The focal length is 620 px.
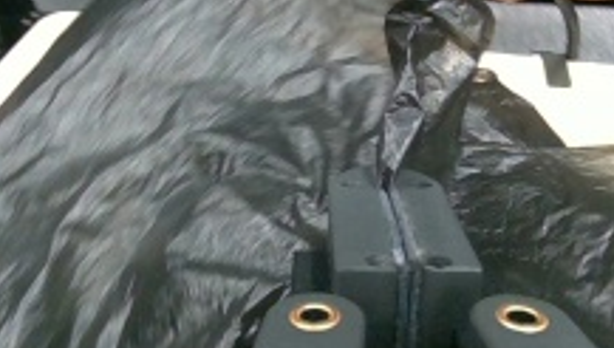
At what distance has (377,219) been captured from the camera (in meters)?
0.092

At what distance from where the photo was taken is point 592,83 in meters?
0.505

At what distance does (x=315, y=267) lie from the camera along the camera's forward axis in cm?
9.2

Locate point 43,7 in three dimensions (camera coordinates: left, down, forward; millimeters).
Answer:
(719, -457, 1699)

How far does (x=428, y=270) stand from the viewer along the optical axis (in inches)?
3.04

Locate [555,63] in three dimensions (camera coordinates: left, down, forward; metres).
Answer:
(-0.215, -0.095, 0.524)

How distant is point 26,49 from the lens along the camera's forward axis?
61.5cm

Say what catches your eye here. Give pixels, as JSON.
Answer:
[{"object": "bag", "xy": [151, 145]}]

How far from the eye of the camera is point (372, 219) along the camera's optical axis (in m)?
0.091

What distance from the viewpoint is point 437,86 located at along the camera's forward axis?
0.437ft

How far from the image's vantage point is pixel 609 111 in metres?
0.481

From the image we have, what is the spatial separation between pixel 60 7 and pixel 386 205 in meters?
1.789
